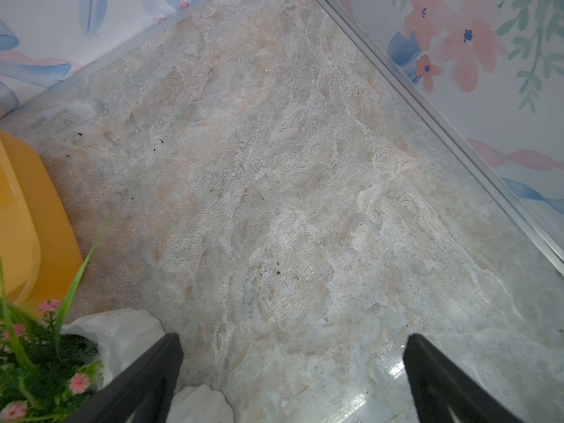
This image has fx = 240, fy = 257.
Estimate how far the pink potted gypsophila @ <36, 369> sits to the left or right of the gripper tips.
Left 0.184m.
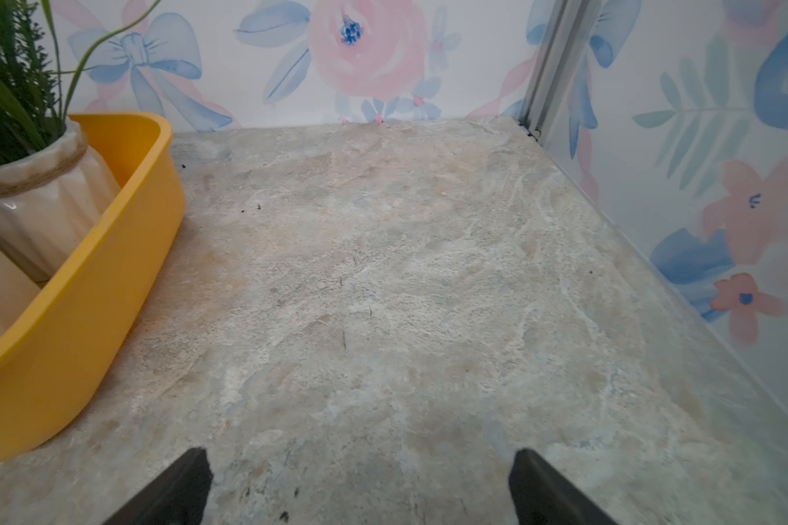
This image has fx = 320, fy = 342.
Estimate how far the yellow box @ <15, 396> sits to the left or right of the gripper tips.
Left 0.161m.
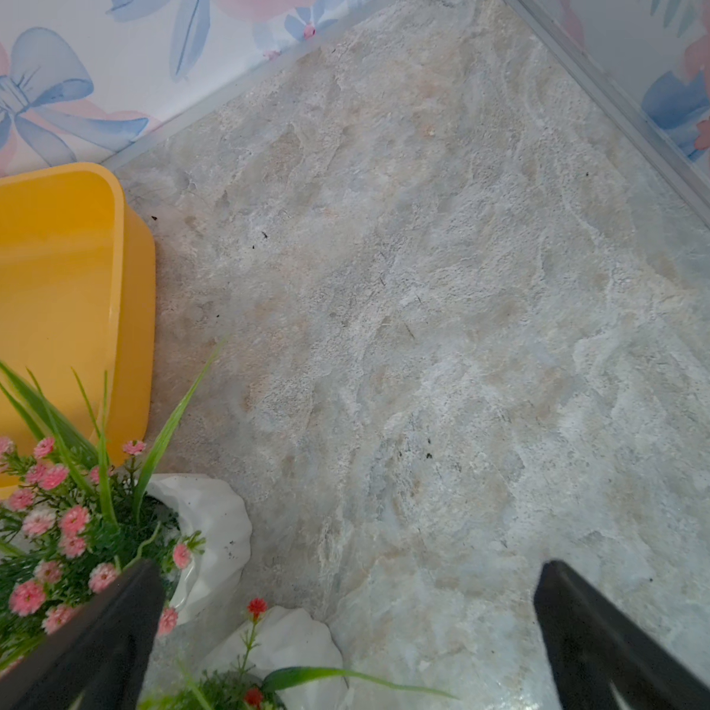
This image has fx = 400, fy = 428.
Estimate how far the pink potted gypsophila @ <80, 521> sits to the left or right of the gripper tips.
Left 0.119m.
